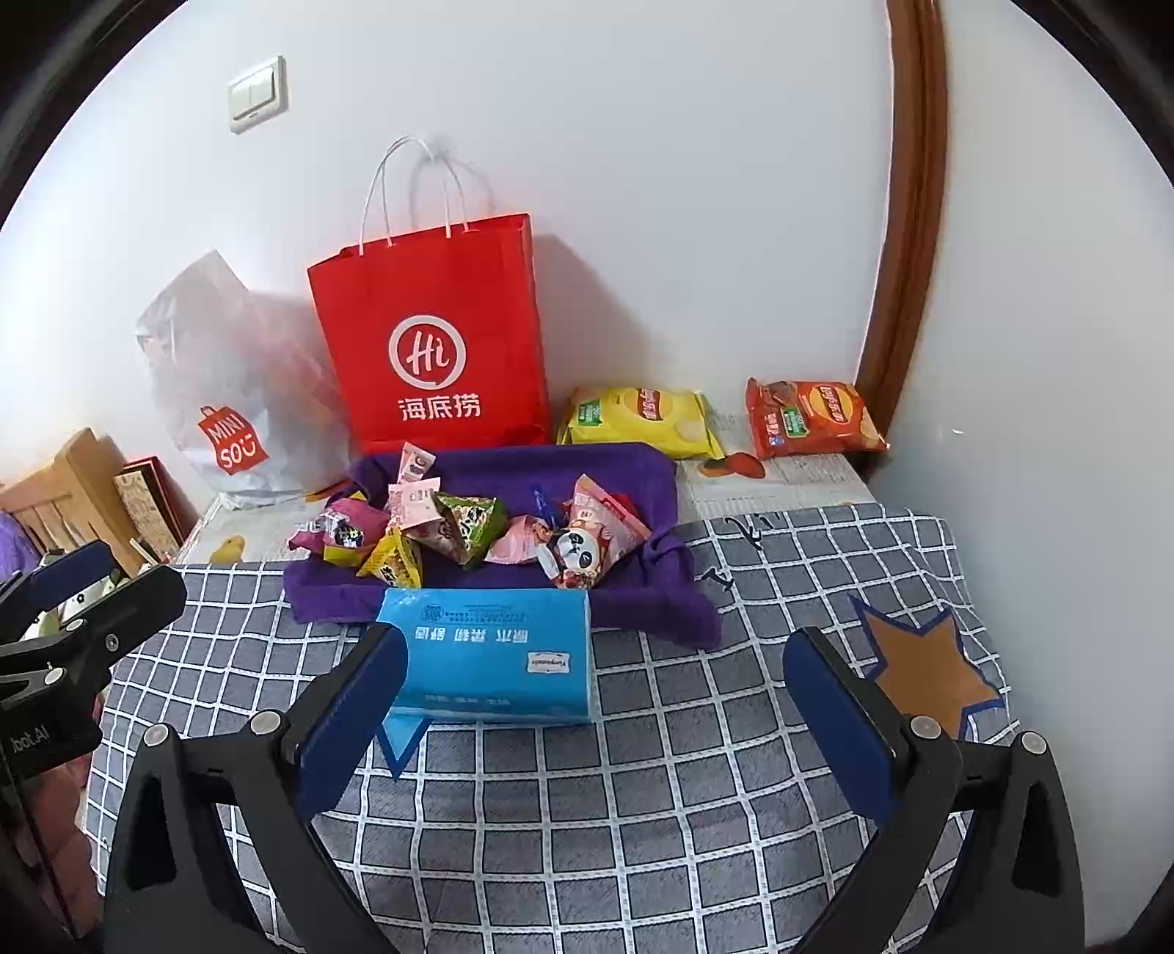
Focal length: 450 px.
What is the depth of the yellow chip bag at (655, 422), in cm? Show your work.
True size ≈ 16.7 cm
Endpoints: (567, 415), (708, 427)
Size in the image = √((708 - 567)² + (427 - 415)²) = 142 px
Depth = focal length × true size / size in the image = 450 × 16.7 / 142 = 52.9 cm
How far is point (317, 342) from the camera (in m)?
0.482
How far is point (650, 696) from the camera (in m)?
0.304
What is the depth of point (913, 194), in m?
0.359
